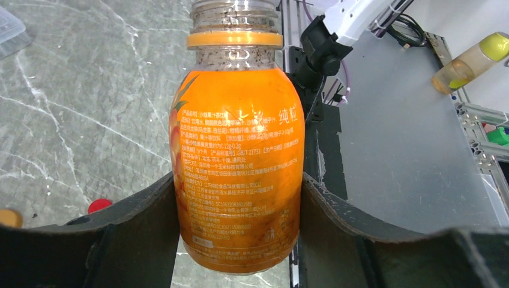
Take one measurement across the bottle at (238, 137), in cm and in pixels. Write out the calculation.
True span ≈ 5.6 cm
Edge pixels: (170, 137), (304, 137)
Span in pixels = 304 - 170 = 134 px
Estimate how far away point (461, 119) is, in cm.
70.1
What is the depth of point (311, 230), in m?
0.112
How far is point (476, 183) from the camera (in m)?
0.608
